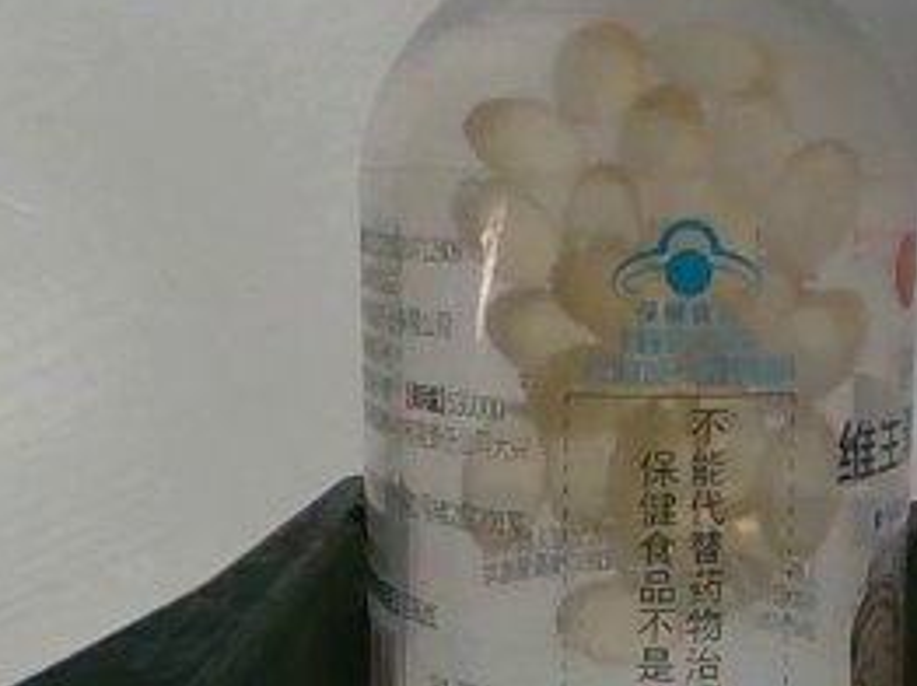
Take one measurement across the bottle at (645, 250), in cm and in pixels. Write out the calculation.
Real span ≈ 4.7 cm
Edge pixels: (365, 250), (915, 250)
Span in the image = 915 - 365 = 550 px
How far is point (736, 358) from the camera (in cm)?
10.7
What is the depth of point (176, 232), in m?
0.19
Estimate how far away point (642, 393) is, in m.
0.11
